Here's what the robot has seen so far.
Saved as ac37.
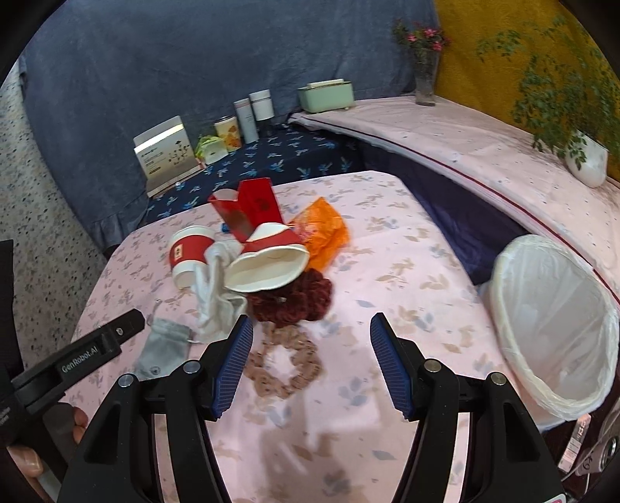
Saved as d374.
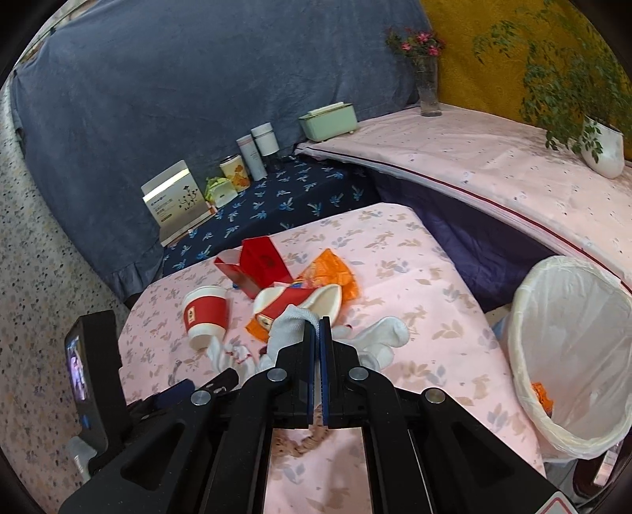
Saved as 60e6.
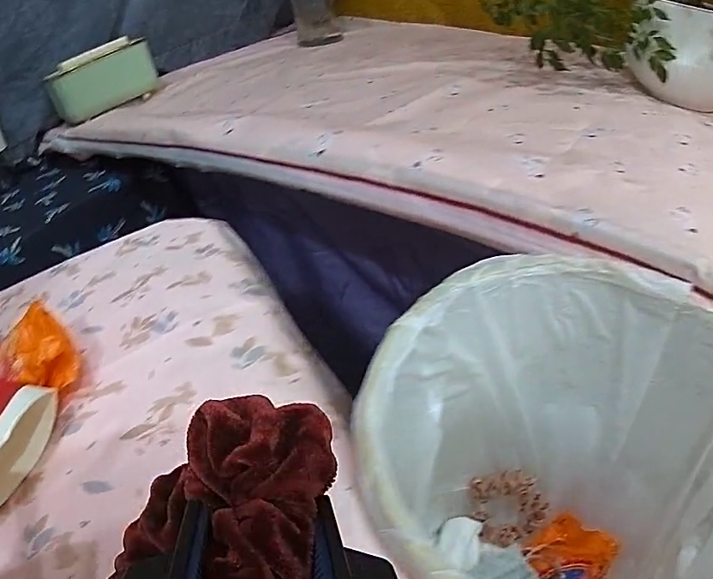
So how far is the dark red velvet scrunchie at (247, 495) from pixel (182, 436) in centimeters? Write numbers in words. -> eighteen centimetres
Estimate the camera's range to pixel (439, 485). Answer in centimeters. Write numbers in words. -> thirty-seven centimetres
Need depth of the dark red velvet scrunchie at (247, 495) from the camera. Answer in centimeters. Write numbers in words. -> eleven centimetres
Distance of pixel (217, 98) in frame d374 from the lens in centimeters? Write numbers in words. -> seventy centimetres
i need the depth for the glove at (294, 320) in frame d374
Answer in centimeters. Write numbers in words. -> twelve centimetres
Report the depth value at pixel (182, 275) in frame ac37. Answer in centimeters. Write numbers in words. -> twenty-nine centimetres
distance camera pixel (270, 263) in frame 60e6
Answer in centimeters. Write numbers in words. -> eighty-five centimetres
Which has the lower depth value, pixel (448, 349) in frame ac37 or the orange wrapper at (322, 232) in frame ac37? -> pixel (448, 349) in frame ac37
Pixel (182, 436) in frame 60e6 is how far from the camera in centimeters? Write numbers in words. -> twenty-seven centimetres
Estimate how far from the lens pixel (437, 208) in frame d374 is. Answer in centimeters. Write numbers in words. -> sixty-three centimetres
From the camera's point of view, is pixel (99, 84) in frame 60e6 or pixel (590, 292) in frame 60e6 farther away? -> pixel (99, 84) in frame 60e6
